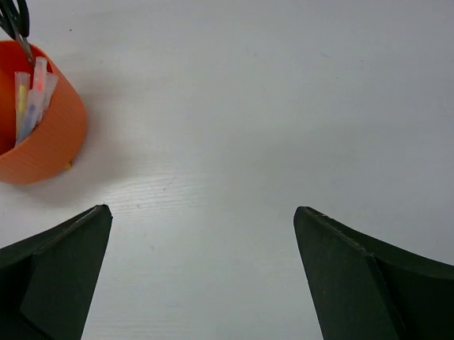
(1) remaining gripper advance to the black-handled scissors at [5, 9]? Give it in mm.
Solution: 238
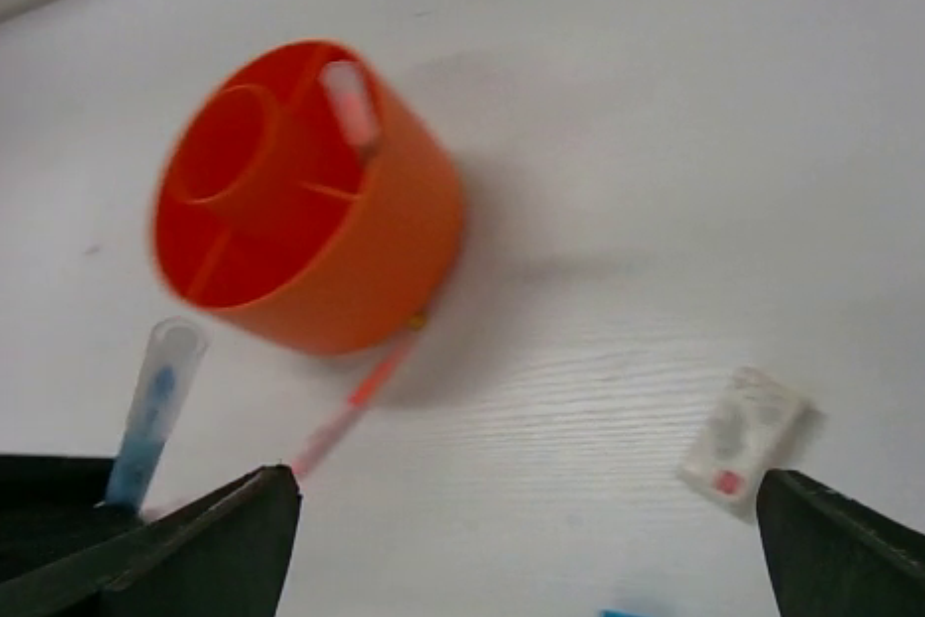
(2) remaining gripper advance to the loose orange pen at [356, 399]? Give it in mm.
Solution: 190
